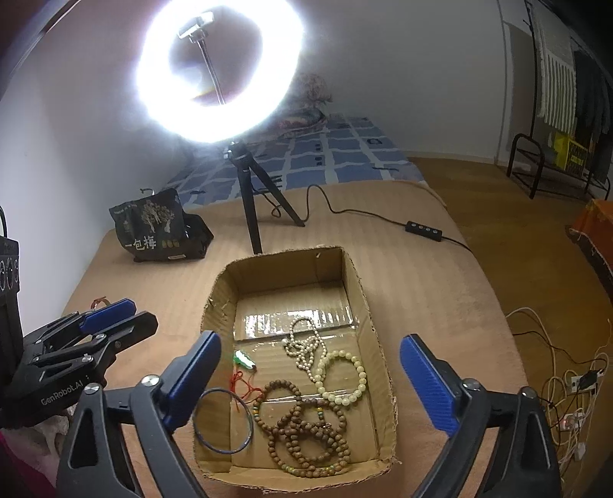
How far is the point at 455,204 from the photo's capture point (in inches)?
40.78

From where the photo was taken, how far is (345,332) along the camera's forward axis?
0.28 meters

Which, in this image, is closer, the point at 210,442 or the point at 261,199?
the point at 210,442

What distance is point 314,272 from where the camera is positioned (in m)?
0.32

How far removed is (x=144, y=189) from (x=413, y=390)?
1.07 metres

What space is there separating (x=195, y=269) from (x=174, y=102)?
30.4cm

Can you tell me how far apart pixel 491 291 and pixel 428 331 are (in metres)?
0.14

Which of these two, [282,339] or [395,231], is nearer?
[282,339]

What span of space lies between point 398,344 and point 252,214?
294 mm

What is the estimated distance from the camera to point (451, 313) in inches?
10.71

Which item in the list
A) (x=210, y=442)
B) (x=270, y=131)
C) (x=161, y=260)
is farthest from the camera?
(x=270, y=131)

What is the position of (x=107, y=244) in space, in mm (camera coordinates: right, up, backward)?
(-638, 68, -546)

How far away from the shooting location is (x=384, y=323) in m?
0.28

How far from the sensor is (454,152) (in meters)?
1.41

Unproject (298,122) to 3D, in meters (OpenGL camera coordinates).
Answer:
(-0.045, 0.672, -0.957)

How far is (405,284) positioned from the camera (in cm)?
31.9

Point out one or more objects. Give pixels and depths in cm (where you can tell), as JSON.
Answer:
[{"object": "open cardboard box", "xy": [356, 280], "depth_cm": 25.7}, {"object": "pale bead bracelet", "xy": [343, 377]}, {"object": "pearl necklace", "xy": [303, 345]}, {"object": "blue bangle", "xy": [222, 421]}]

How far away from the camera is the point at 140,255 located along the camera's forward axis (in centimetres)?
43.9
